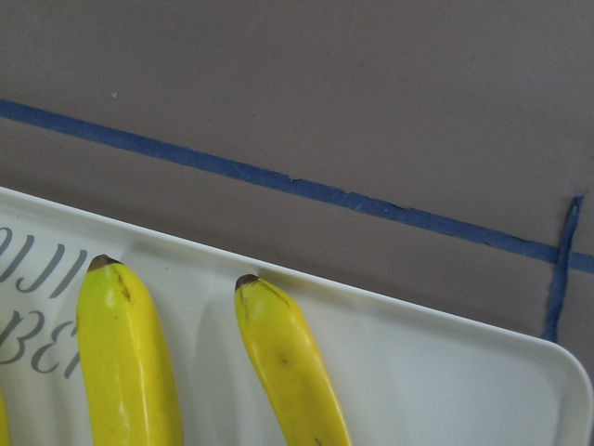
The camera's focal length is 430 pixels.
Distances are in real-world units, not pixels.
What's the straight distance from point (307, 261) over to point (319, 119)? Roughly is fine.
0.08 m.

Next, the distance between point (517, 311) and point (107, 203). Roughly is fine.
0.24 m.

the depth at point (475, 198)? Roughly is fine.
0.25 m.

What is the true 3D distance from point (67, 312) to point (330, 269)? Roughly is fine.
0.14 m.

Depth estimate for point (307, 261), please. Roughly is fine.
0.24 m.

